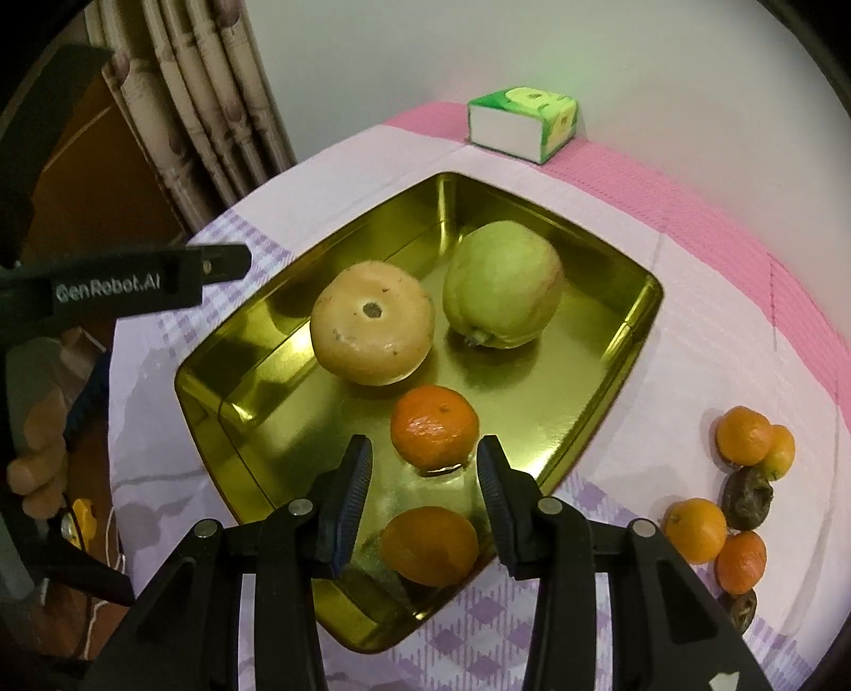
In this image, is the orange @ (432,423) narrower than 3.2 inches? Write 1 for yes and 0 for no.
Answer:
1
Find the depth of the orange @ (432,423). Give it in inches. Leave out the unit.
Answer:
5.5
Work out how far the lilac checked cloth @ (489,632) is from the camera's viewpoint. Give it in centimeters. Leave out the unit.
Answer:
11.6
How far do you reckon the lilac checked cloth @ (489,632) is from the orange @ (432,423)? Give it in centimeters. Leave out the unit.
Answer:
11.1
